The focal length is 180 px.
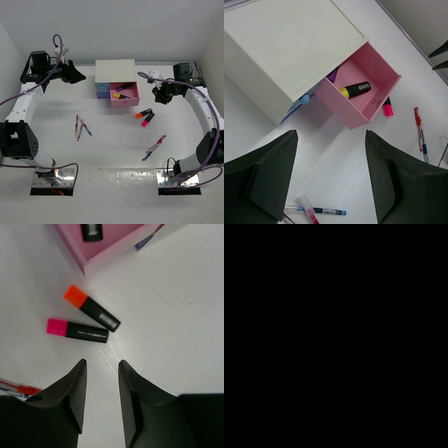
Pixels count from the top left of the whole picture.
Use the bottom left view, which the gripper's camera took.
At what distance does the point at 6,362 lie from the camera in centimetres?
31.1

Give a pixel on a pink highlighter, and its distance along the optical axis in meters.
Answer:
(77, 330), 0.307 meters

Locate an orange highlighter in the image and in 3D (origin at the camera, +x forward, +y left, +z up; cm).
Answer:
[92,309], at (30.5, 3.3, 4.5)

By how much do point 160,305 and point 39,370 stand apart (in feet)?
0.811

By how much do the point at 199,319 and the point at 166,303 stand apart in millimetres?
75

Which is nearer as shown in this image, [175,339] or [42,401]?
[42,401]

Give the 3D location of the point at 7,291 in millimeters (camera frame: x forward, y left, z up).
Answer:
(295, 172, 73)

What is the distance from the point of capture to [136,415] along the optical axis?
79 millimetres

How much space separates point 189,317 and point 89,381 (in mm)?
224

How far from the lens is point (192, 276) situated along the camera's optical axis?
340 mm

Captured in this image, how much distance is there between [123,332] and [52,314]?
0.129 meters

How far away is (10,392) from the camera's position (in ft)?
1.026

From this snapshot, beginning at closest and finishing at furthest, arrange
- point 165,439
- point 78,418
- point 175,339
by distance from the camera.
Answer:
point 165,439
point 78,418
point 175,339

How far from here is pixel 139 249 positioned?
313 mm

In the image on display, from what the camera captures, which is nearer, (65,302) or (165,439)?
(165,439)

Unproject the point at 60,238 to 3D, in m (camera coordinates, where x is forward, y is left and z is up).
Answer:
(0.295, 0.084, 0.158)

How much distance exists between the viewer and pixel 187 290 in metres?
0.342

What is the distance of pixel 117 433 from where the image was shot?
1.195 ft

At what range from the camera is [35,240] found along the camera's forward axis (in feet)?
0.951
